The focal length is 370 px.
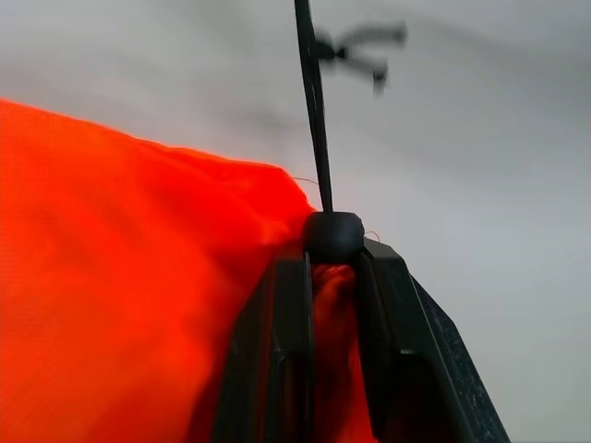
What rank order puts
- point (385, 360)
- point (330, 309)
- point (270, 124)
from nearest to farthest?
point (385, 360)
point (330, 309)
point (270, 124)

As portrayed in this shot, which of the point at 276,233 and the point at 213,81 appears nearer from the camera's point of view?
the point at 276,233

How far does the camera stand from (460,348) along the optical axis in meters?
0.064

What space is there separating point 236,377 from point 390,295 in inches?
1.24

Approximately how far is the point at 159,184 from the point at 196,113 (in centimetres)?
4.0

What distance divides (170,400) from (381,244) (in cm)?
5.9

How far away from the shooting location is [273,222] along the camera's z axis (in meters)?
0.099

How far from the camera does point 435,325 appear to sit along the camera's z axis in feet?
0.220

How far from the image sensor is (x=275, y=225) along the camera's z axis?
0.099m

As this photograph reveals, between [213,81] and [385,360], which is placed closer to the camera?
[385,360]

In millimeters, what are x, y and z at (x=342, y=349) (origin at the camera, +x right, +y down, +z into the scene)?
(10, 28, 81)

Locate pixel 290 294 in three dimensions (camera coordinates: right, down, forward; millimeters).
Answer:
(-1, 14, 70)

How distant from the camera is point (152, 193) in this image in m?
0.093

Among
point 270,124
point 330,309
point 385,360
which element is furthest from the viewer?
point 270,124

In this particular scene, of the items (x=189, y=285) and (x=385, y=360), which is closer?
(x=385, y=360)

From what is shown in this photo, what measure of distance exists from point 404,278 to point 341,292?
17mm

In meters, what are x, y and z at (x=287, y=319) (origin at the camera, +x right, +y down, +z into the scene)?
(-0.001, 0.017, 0.064)

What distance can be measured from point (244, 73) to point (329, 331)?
0.102 meters

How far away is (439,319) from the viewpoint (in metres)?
0.068

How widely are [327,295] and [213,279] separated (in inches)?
1.12

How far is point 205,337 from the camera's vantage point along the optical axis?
0.083 metres

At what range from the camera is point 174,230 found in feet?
0.301

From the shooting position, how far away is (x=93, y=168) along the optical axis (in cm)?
8.9
